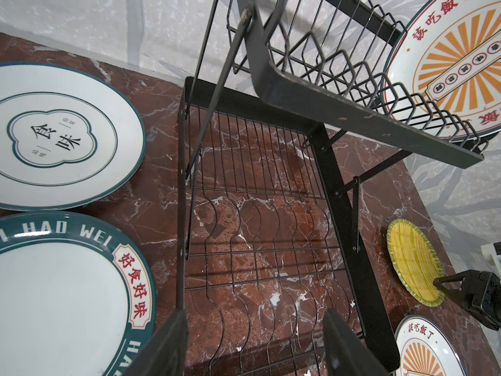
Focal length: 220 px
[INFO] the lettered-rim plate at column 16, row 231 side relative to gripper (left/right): left
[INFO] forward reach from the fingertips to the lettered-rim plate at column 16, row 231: 0.117 m
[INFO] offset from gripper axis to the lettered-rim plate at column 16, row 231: left 0.236 m; down 0.038 m
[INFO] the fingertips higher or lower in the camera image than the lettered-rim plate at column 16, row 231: lower
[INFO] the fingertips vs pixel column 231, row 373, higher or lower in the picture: higher
